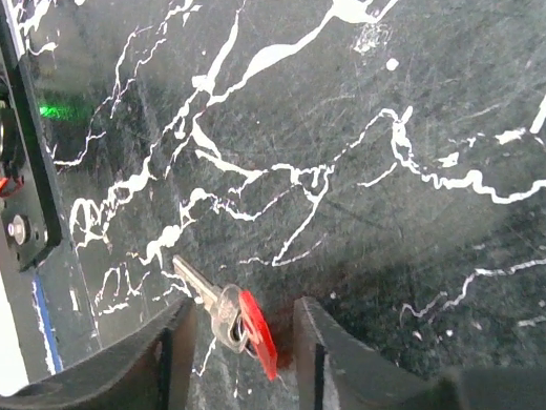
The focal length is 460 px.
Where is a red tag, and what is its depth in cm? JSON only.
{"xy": [251, 315], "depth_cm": 16.5}
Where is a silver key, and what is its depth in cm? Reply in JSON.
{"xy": [221, 299], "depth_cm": 18.3}
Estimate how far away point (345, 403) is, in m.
0.06
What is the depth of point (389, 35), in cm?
12.5
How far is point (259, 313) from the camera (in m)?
0.17
